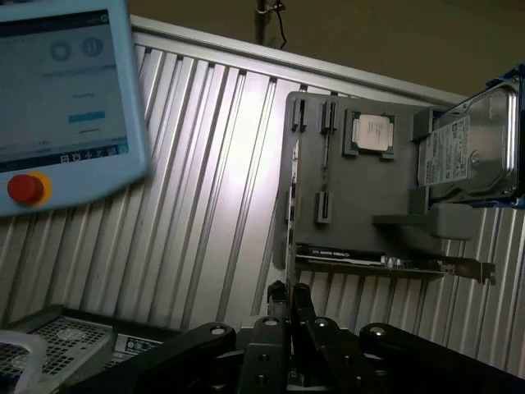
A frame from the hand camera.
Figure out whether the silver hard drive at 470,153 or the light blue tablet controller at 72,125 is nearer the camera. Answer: the silver hard drive
